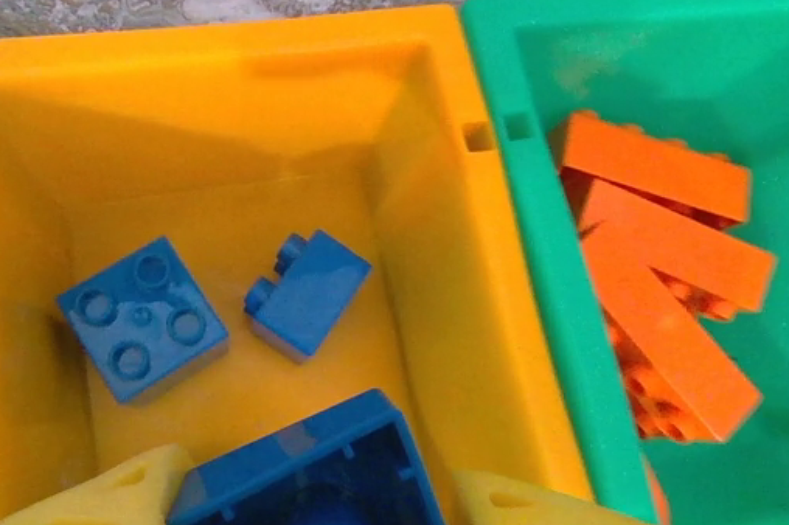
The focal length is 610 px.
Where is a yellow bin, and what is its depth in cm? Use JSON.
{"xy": [64, 151], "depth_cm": 15.1}
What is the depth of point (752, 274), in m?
0.187
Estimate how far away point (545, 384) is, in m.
0.125
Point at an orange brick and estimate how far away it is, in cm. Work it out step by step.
Location: (662, 168)
Opposite edges: (555, 130), (747, 201)
Size in the image = √((747 - 555)² + (201 - 130)²) = 205 px
Physical size ≈ 6.6 cm
Distance from the camera = focal length · physical size / size in the image = 610 · 6.6 / 205 = 19.6 cm
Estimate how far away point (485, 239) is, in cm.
13.1
